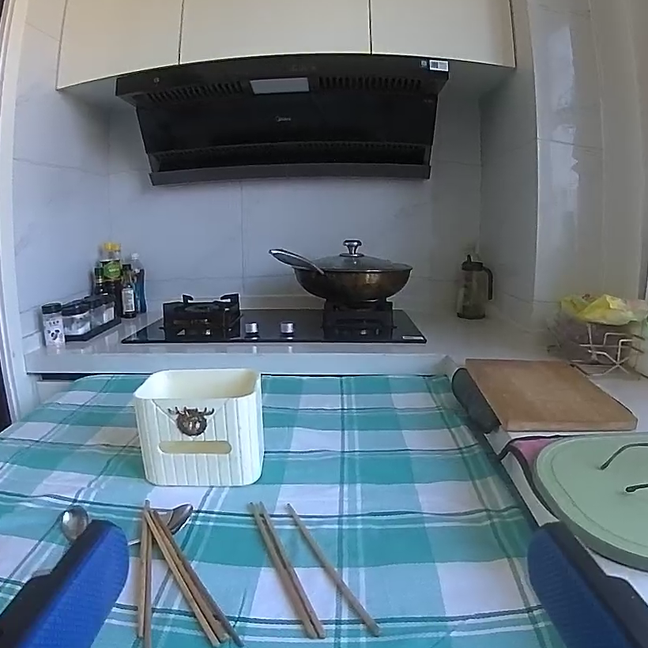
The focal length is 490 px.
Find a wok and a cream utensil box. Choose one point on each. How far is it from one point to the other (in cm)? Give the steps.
Wok: at (349, 276), depth ≈ 118.2 cm
Cream utensil box: at (200, 423), depth ≈ 60.0 cm
Difference in the image plane ≈ 37.9 cm
Depth difference = 118.2 - 60.0 = 58.2 cm
Distance = sqrt(difference in the image plane^2 + depth difference^2) = sqrt(37.9^2 + 58.2^2) = 69.5 cm
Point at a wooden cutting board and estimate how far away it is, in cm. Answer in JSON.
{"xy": [529, 393], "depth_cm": 73.3}
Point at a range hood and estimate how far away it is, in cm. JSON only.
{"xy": [296, 112], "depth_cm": 125.8}
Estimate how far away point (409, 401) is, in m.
0.932
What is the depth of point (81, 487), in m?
0.608
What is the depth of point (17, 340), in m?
1.043
